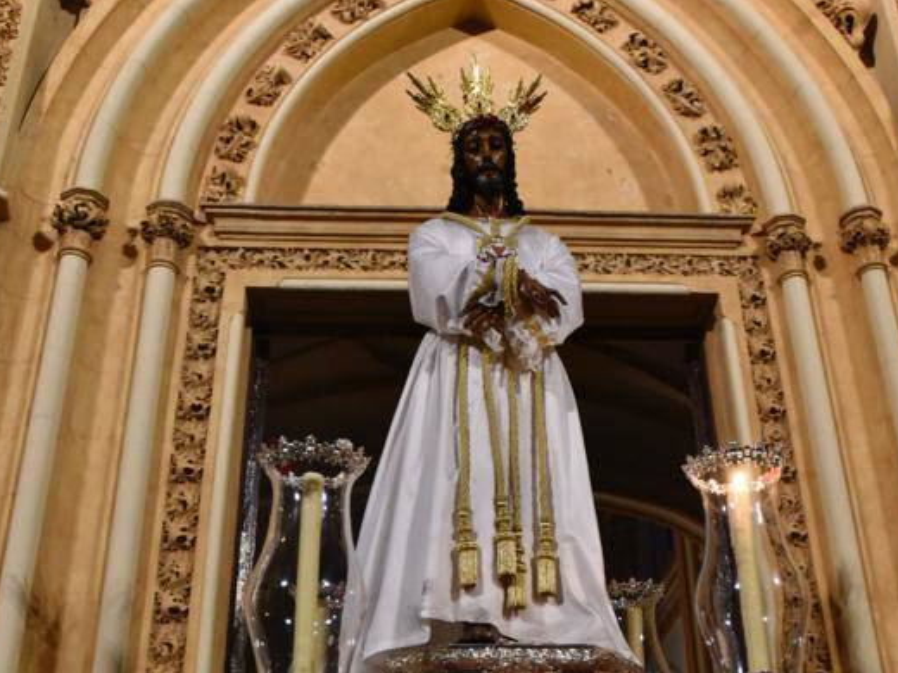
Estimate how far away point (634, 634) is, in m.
6.652
